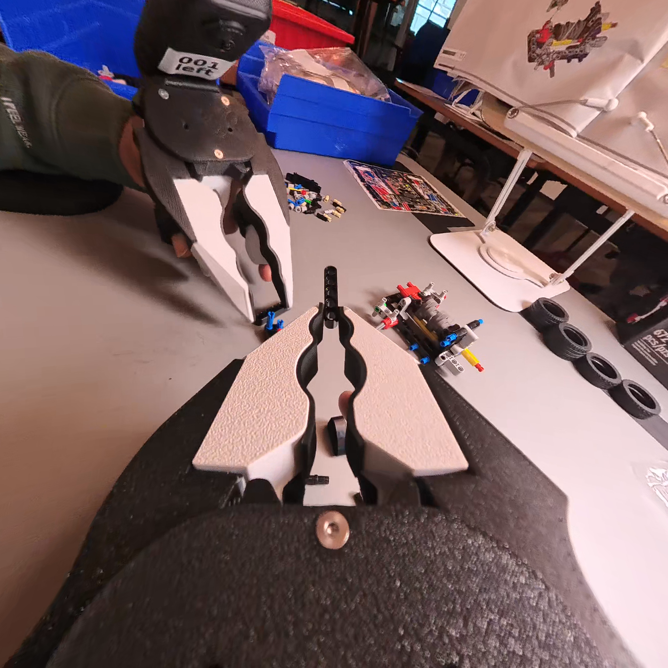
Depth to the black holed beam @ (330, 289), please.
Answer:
6in.
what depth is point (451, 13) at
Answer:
162in.
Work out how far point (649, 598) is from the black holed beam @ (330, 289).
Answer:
12in.
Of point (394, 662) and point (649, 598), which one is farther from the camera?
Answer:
Point (649, 598).
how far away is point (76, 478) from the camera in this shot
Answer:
6in.
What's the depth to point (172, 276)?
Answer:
10in.
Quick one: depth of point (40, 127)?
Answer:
8in.
